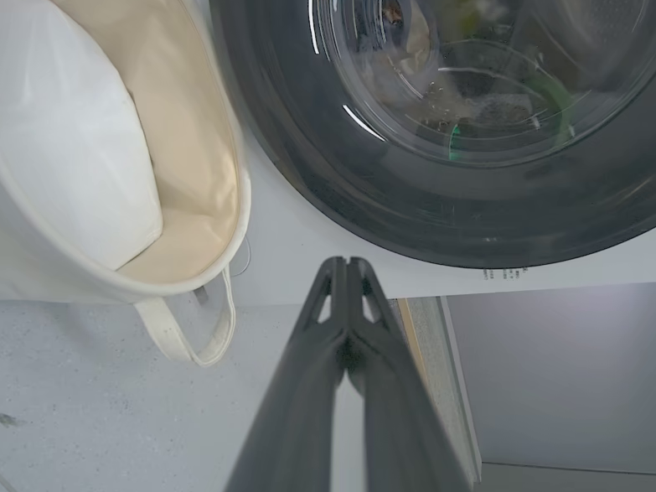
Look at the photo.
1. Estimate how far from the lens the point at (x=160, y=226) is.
37.0 centimetres
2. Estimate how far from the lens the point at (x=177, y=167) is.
35.8 centimetres
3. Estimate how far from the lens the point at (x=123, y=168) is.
32.2 centimetres
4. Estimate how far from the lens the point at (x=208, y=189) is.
36.4 centimetres
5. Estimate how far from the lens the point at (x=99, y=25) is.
29.0 centimetres
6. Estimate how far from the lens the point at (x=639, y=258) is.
32.6 centimetres
